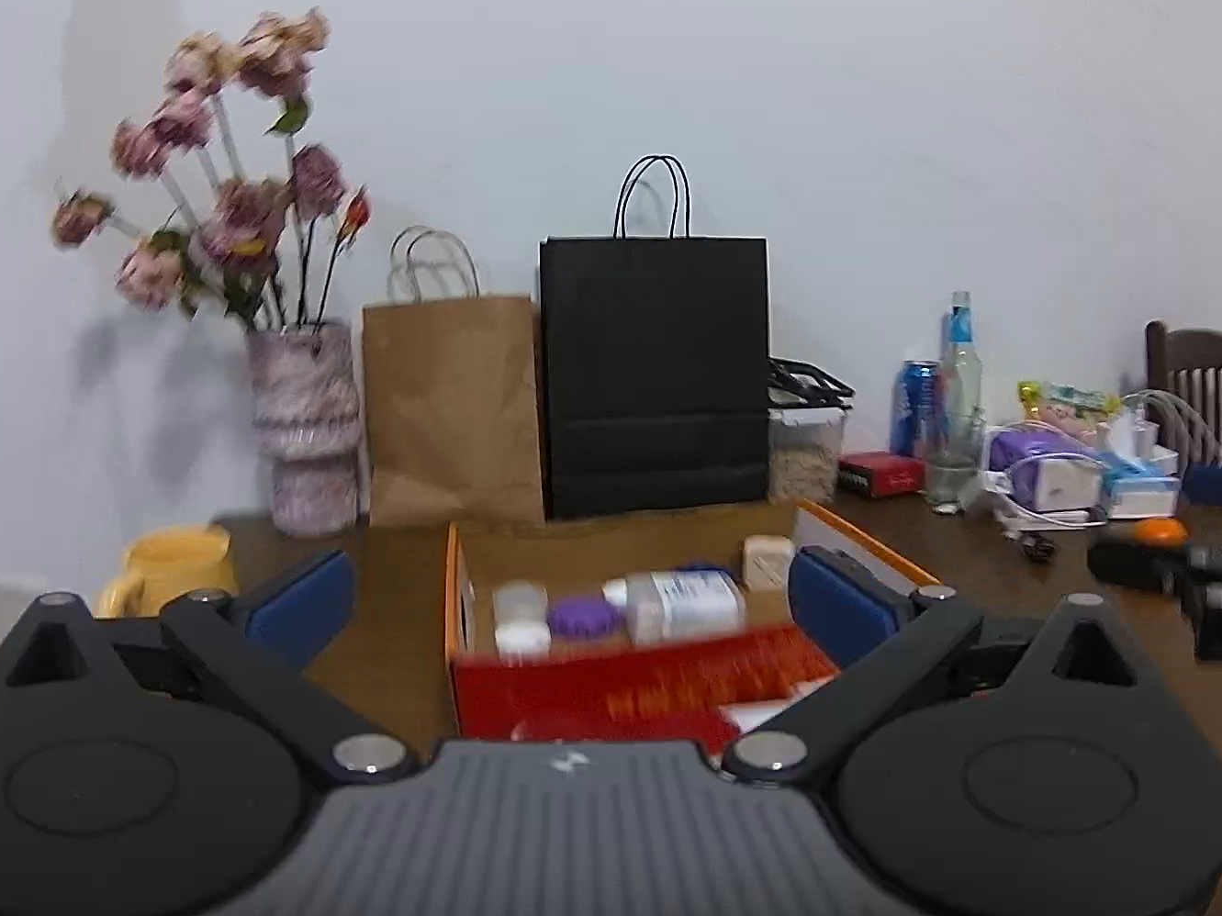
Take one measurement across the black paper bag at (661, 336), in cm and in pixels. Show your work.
Real size ≈ 25.6 cm
Edges: (542, 340), (768, 333)
Size in pixels = √((768 − 542)² + (340 − 333)²) = 226 px
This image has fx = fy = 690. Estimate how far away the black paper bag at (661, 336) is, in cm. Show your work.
Depth = focal length × real size / size in pixels = 690 × 25.6 / 226 = 78.2 cm
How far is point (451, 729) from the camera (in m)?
0.39
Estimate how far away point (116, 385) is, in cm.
80.0
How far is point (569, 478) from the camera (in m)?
0.76
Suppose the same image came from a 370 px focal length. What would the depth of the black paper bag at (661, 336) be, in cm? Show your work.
Depth = focal length × real size / size in pixels = 370 × 25.6 / 226 = 41.9 cm
